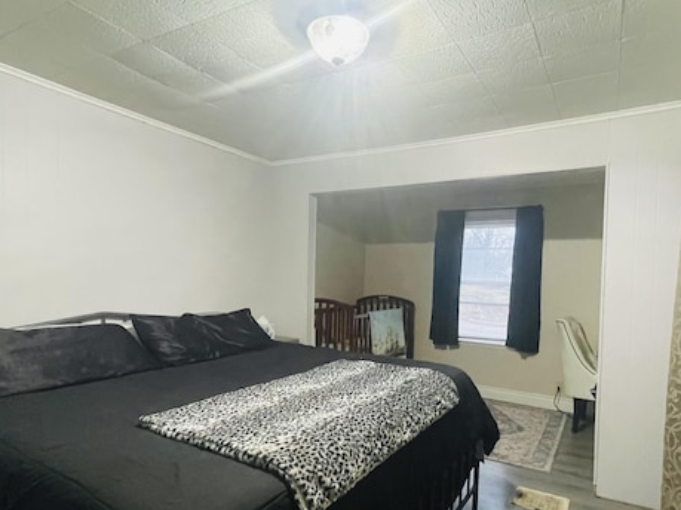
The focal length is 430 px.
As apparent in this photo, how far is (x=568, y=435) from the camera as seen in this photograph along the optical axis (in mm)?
3427

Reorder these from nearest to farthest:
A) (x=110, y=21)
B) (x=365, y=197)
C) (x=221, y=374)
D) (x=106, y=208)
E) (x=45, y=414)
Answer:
(x=45, y=414) → (x=110, y=21) → (x=221, y=374) → (x=106, y=208) → (x=365, y=197)

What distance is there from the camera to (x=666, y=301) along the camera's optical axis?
2374 mm

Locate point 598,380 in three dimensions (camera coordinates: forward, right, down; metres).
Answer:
(2.53, 1.60, 0.78)

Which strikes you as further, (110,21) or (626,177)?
(626,177)

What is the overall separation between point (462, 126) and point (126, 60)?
6.54 ft

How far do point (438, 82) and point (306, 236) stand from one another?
193 cm

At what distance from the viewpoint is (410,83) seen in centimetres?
234

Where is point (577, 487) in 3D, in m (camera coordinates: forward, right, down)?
(2.55, 1.51, 1.48)

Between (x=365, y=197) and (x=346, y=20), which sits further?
(x=365, y=197)

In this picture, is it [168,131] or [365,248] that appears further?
[365,248]

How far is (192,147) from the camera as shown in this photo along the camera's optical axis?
341cm

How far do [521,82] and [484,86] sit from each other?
0.19 m

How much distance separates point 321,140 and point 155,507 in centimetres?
281

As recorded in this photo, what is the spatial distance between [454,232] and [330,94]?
2.64 metres

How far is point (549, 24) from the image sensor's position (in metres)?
1.77

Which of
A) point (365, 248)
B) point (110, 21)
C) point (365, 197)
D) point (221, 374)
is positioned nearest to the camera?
point (110, 21)

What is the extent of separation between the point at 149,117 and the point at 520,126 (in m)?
2.51

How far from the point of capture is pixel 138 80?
99.0 inches

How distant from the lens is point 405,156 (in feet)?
11.1

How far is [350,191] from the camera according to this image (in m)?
3.70

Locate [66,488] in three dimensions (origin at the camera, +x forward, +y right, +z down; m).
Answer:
(1.09, -0.69, 0.59)

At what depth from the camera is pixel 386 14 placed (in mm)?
1752
